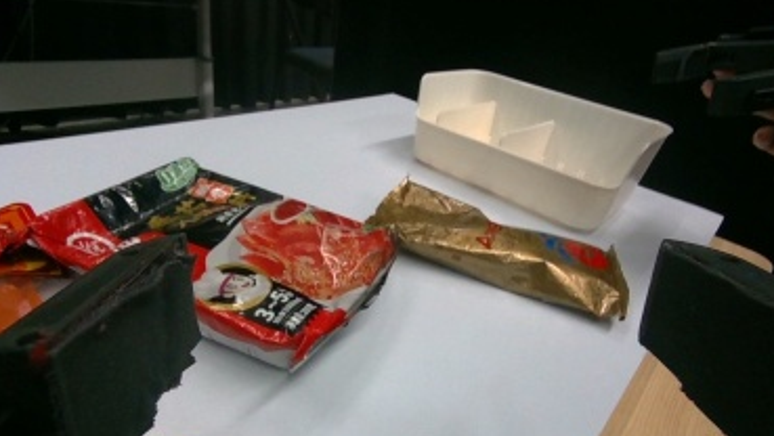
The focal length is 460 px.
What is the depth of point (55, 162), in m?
0.391
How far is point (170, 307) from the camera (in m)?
0.074
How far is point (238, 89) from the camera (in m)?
2.584
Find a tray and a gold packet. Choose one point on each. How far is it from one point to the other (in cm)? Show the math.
Tray: pixel (540, 143), depth ≈ 51.3 cm
Gold packet: pixel (502, 246), depth ≈ 32.8 cm
Offset across the image ≈ 14.7 cm
Depth offset = 51.3 − 32.8 = 18.5 cm
Total distance = √(offset across the image² + depth offset²) = √(14.7² + 18.5²) = 23.6 cm
